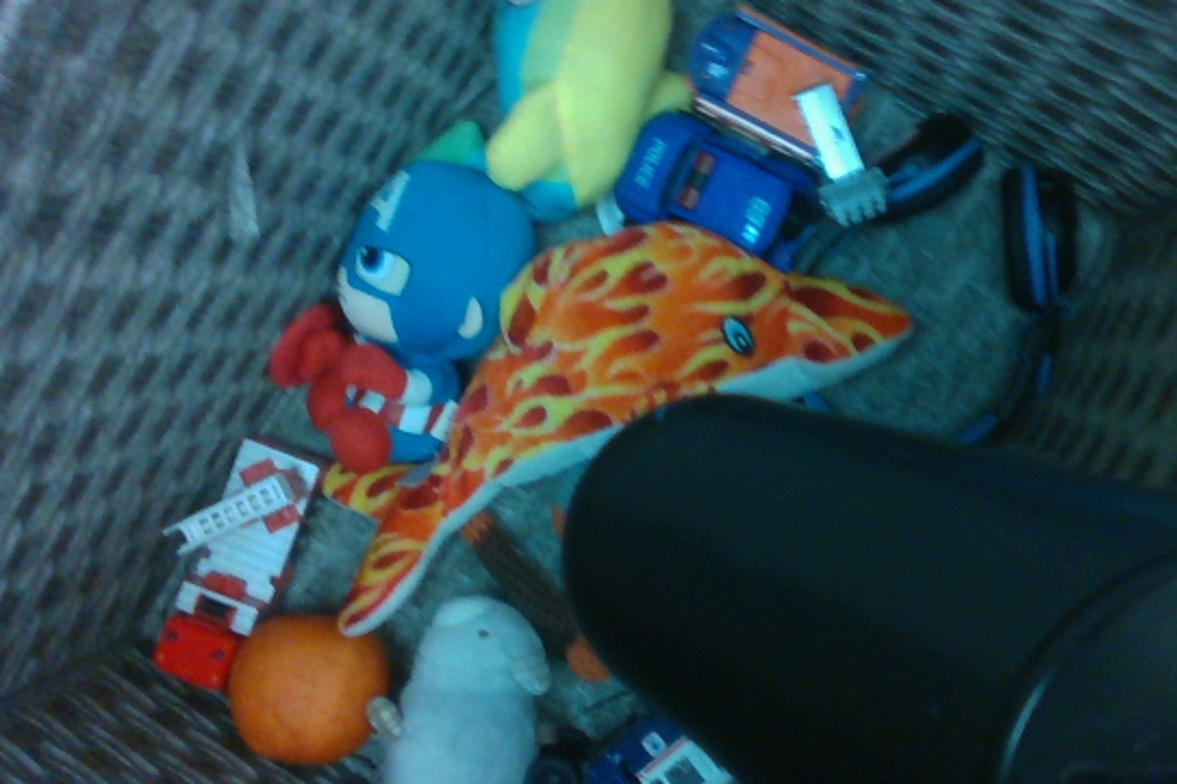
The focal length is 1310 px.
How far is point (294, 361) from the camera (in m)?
0.651
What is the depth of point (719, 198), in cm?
63.4
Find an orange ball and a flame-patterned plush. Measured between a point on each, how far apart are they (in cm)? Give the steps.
Orange ball: pixel (307, 687), depth ≈ 64.1 cm
Flame-patterned plush: pixel (633, 350), depth ≈ 60.4 cm
Offset across the image ≈ 22.7 cm
Depth offset = 64.1 − 60.4 = 3.7 cm
Distance = √(offset across the image² + depth offset²) = √(22.7² + 3.7²) = 23.0 cm
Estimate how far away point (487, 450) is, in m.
0.647
